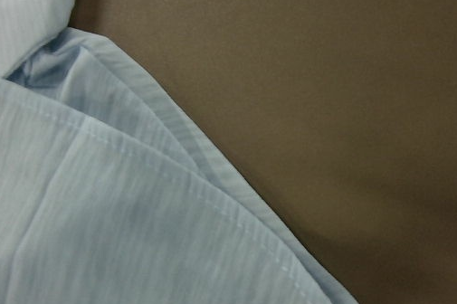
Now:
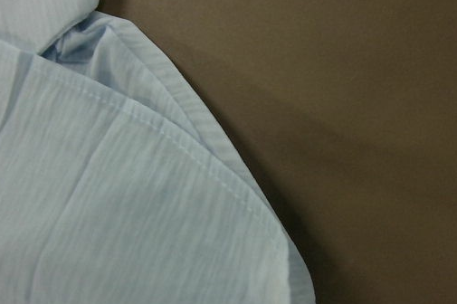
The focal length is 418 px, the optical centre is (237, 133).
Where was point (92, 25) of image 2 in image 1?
[64, 46]
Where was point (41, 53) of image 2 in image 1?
[5, 77]
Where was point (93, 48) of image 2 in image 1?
[67, 71]
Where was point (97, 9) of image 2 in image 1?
[69, 27]
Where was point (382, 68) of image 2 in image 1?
[388, 87]
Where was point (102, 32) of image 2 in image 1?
[76, 53]
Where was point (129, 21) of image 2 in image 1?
[108, 39]
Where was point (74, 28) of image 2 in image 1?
[43, 49]
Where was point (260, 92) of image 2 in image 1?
[251, 117]
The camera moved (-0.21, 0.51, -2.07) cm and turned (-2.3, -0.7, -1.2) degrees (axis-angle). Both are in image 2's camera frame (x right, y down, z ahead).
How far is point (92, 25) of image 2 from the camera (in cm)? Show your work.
Match in image 1: (64, 46)
Lens distortion: small
With the camera's turn undone = (64, 46) rotated by (2.3, 0.7, 1.2) degrees = (70, 25)
Disparity in x = 70 − 92 = -22 px
Pixels from centre = 70 − 237 = -167 px
Depth = (focal length × move right − pixels from centre × move ahead) / disparity = (418 × (-0.21) − (-167) × (-2.07)) / (-22) = (-87.78 − 345.69) / (-22) = -433.47 / (-22) = 19.7 cm
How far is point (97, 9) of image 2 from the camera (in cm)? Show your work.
Match in image 1: (69, 27)
Lens distortion: small
With the camera's turn undone = (69, 27) rotated by (2.3, 0.7, 1.2) degrees = (75, 6)
Disparity in x = 75 − 97 = -22 px
Pixels from centre = 75 − 237 = -162 px
Depth = (focal length × move right − pixels from centre × move ahead) / disparity = (418 × (-0.21) − (-162) × (-2.07)) / (-22) = (-87.78 − 335.34) / (-22) = -423.12 / (-22) = 19.2 cm
